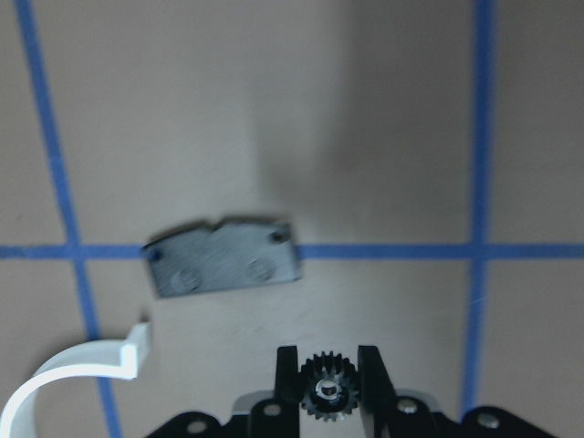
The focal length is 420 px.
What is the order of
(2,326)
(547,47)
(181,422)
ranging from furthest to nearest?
(2,326) → (547,47) → (181,422)

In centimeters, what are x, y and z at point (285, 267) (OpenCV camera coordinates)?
(-0.5, 2.7, 24.4)

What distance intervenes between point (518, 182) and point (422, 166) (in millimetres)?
53

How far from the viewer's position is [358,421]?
12.2 cm

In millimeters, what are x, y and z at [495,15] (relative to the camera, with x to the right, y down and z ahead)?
(100, -103, 211)

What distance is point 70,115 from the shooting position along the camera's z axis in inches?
9.38

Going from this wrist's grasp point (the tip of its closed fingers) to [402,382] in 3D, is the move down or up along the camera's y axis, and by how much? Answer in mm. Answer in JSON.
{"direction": "down", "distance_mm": 47}

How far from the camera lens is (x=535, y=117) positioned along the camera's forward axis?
0.731 feet

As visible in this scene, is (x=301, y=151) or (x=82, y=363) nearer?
(x=301, y=151)

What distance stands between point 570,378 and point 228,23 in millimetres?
294

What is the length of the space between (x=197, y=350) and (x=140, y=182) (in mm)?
115

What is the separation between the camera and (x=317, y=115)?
0.754 feet

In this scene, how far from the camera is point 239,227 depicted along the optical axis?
24.1 cm

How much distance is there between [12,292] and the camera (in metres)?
0.273

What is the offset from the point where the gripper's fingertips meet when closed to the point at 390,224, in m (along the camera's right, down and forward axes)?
(0.043, -0.055, 0.084)

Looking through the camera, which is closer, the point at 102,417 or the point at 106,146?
the point at 106,146

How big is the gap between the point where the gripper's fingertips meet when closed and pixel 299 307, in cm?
10.3

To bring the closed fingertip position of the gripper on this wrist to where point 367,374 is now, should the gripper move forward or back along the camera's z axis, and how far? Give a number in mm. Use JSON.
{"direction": "back", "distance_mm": 25}

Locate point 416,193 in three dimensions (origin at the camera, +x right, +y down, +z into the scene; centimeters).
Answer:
(6.9, -1.5, 23.9)

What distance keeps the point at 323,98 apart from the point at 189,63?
0.074m

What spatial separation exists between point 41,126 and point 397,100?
0.200 m

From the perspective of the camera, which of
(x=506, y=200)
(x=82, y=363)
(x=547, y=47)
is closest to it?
(x=547, y=47)

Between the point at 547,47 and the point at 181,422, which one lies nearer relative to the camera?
the point at 181,422

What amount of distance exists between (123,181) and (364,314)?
0.541 ft

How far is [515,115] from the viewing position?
0.223m

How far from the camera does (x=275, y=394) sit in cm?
12.3

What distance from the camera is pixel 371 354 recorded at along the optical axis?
145 millimetres
